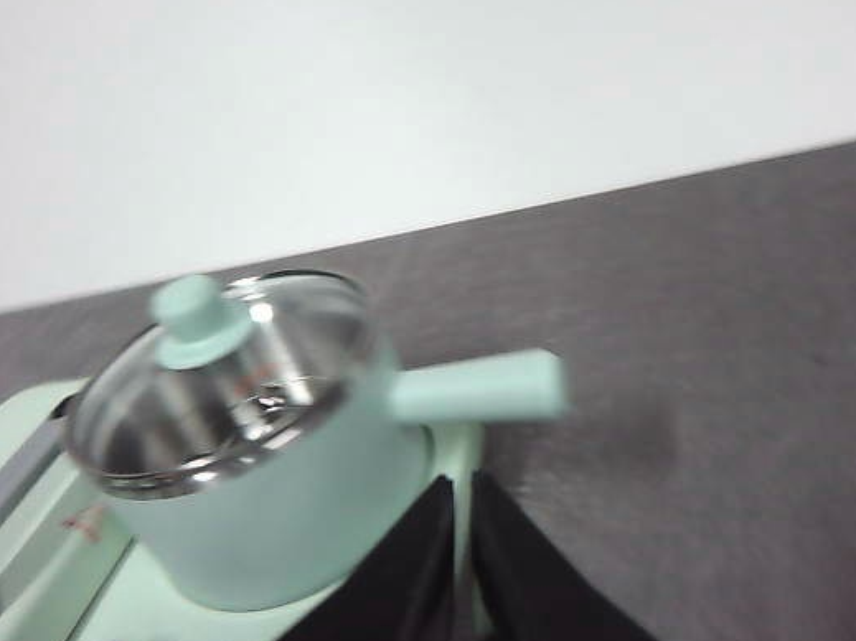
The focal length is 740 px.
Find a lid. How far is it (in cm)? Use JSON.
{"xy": [244, 364], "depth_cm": 34.1}
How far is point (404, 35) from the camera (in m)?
0.675
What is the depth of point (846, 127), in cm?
64.7
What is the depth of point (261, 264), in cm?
83.8
